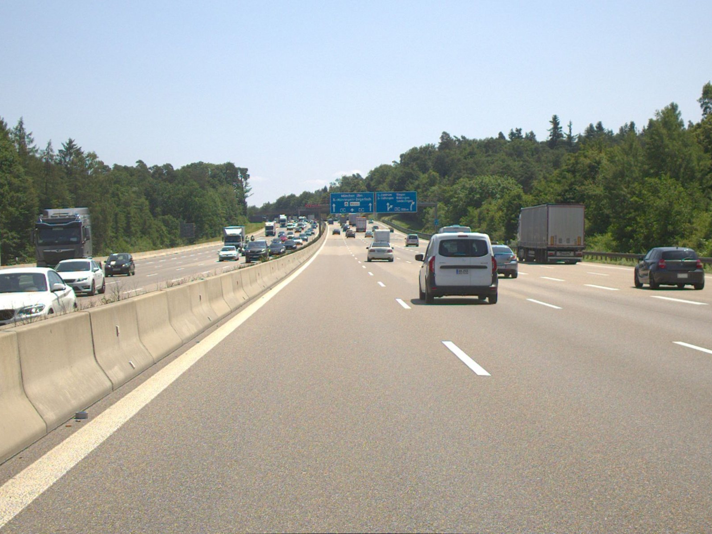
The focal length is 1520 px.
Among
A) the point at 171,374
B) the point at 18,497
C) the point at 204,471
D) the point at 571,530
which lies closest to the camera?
the point at 571,530

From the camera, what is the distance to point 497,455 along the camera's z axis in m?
10.9

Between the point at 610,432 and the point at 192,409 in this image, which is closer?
the point at 610,432

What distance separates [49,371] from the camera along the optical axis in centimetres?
1260

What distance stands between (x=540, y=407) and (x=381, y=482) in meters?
4.70

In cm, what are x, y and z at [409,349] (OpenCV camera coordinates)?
(76, 117, 2162)

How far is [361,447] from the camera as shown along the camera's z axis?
37.4 feet

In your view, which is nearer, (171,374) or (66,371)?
(66,371)

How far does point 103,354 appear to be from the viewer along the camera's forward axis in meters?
15.3

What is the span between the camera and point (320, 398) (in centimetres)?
1497

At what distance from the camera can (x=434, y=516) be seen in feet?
28.1

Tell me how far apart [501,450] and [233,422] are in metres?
2.68

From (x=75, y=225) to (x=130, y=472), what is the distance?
2692 inches

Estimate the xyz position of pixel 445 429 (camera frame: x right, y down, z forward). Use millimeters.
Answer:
(739, 1331, 12557)

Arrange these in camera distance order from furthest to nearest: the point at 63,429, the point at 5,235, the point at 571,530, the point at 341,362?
the point at 5,235 > the point at 341,362 > the point at 63,429 > the point at 571,530

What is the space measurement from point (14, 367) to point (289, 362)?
804 cm

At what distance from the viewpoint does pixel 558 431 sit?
40.6 ft

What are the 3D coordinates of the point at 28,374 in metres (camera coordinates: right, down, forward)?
(-2.53, 0.82, 11.75)

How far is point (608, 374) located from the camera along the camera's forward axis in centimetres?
1776

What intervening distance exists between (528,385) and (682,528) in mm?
8308

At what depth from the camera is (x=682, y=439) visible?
470 inches

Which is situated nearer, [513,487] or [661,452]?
[513,487]

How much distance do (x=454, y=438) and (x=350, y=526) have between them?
146 inches
